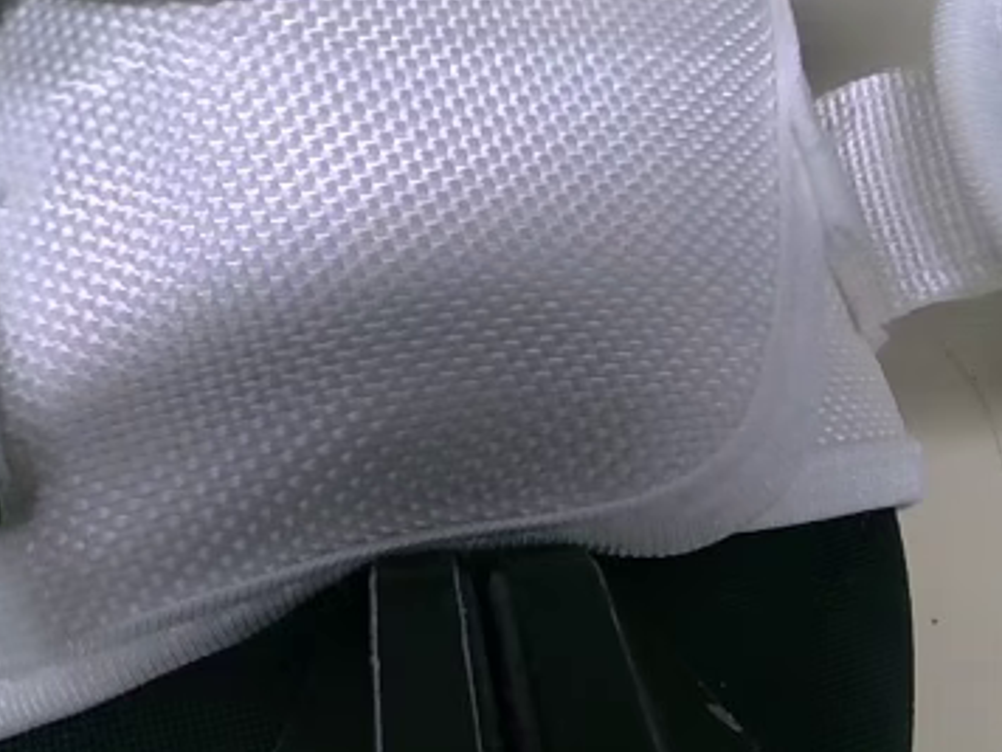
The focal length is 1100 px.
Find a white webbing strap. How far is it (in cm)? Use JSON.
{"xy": [927, 252], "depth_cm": 10.0}
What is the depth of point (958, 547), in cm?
13.6
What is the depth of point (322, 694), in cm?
7.4
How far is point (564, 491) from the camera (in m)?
0.086
